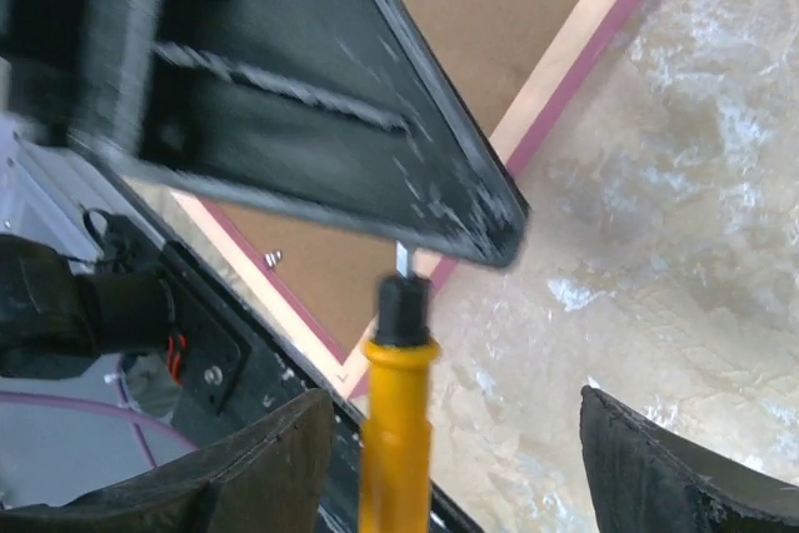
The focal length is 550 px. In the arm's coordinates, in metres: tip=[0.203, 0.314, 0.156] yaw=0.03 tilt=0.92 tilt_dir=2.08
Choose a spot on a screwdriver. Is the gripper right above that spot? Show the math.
Screwdriver: at (395, 476)
Going straight down, the gripper lands at: (453, 403)
Gap right in the picture ≈ -0.003 m
Gap up in the picture ≈ -0.014 m
Picture right, in the arm's axes = (cos(yaw), sin(yaw)) = (cos(0.03), sin(0.03)) = (1.000, 0.030)
Picture up, in the arm's axes = (-sin(yaw), cos(yaw)) = (-0.030, 1.000)
Move = gap right × picture right + gap up × picture up = -0.003 × (1.000, 0.030) + (-0.014) × (-0.030, 1.000) = (-0.003, -0.014) m
New position = tip + move = (0.203, 0.314) + (-0.003, -0.014) = (0.200, 0.300) m
Length of the move = √((-0.003)² + (-0.014)²) = 0.014 m
Lined up (within 0.02 m)? 0.014 < 0.02, so yes
